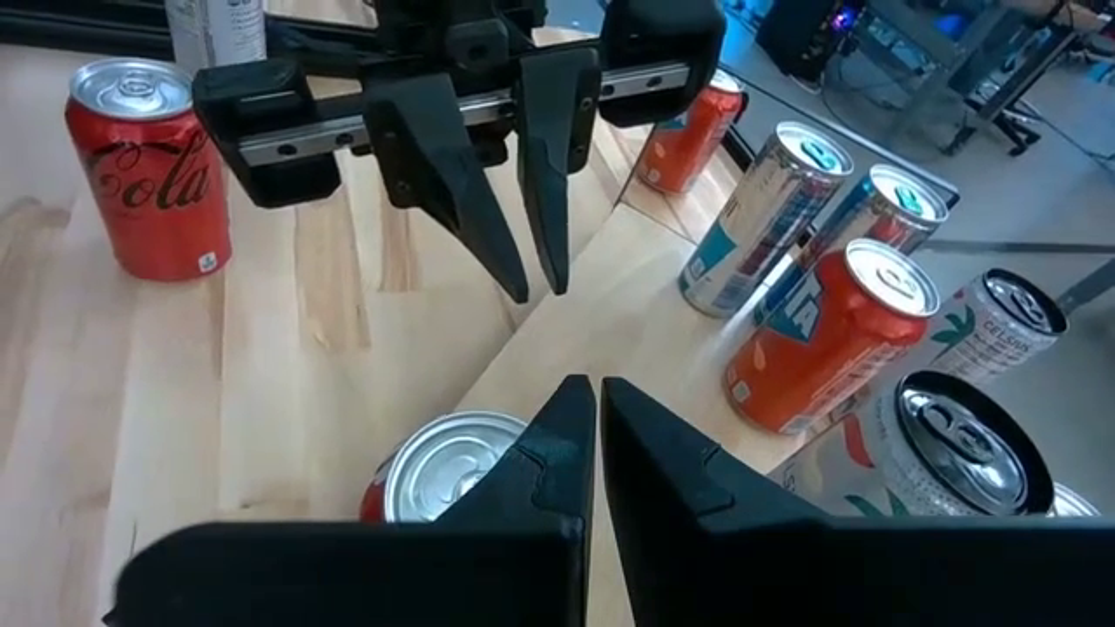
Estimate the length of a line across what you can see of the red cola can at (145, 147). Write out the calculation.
Physical size ≈ 12.5 cm
Edge pixels: (113, 60), (193, 278)
Size in pixels = sqrt((193 - 113)^2 + (278 - 60)^2) = 232 px
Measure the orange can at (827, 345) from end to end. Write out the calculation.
Physical size ≈ 12.7 cm
Edge pixels: (758, 422), (907, 258)
Size in pixels = sqrt((907 - 758)^2 + (422 - 258)^2) = 222 px
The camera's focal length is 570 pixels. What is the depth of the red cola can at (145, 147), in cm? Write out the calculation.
Depth = focal length * physical size / size in pixels = 570 * 12.5 / 232 = 30.7 cm
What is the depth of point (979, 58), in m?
2.916
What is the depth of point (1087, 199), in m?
3.484
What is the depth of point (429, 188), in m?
0.197
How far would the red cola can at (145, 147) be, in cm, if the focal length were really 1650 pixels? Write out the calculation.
Depth = focal length * physical size / size in pixels = 1650 * 12.5 / 232 = 88.9 cm
